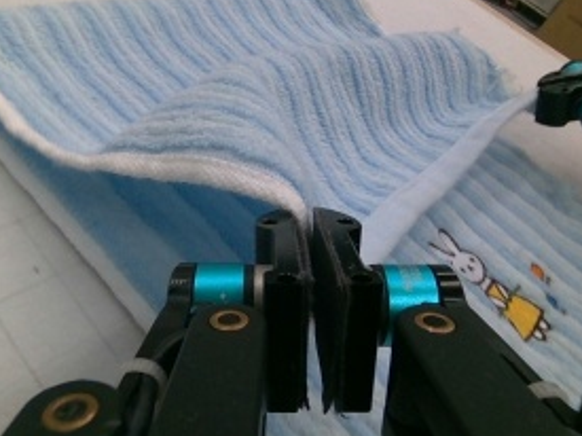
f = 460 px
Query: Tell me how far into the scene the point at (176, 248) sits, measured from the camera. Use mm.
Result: 156 mm.
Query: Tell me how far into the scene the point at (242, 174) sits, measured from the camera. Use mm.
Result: 121 mm.
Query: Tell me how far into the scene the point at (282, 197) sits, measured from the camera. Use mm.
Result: 117 mm.
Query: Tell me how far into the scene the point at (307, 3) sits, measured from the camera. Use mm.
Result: 296 mm.
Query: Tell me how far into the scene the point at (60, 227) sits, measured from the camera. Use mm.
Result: 148 mm.
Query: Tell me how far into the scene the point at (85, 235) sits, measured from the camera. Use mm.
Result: 149 mm.
